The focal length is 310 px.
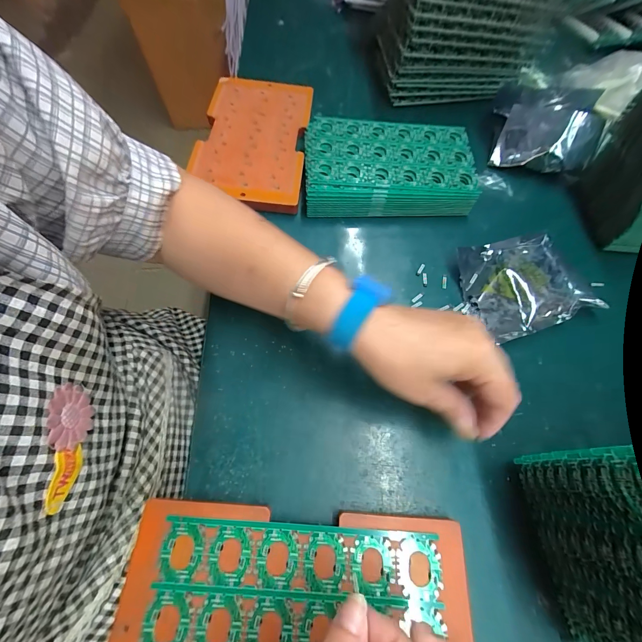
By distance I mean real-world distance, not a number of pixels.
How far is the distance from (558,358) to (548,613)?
0.680 ft

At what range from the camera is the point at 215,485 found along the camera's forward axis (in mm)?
250

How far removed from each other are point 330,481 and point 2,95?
311 millimetres

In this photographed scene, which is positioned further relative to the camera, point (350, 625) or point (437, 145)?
point (437, 145)

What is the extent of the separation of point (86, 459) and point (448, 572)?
0.859 feet

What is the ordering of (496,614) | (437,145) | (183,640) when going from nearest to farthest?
(183,640) < (496,614) < (437,145)

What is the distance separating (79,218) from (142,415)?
0.570 ft

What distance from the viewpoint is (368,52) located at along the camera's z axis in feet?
1.864

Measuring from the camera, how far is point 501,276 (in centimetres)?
32.8

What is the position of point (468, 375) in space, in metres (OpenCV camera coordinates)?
(0.094, 0.034, 0.193)

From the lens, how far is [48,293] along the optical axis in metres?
0.171

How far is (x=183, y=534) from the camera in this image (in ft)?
0.730

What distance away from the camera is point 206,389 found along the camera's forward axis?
0.927 ft

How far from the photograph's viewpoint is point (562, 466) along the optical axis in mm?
211

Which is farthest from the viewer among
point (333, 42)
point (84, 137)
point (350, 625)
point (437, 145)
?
point (333, 42)

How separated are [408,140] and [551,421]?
358mm

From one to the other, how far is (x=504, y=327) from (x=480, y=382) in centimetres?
14.6

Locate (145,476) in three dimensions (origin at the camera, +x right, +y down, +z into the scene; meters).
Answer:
(-0.154, 0.137, 0.268)

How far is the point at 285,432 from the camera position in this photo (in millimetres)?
270

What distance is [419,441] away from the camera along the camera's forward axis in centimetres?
27.0

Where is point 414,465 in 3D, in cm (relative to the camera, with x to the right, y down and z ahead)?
(8.1, 12.5, 26.3)

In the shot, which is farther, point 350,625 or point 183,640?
point 183,640
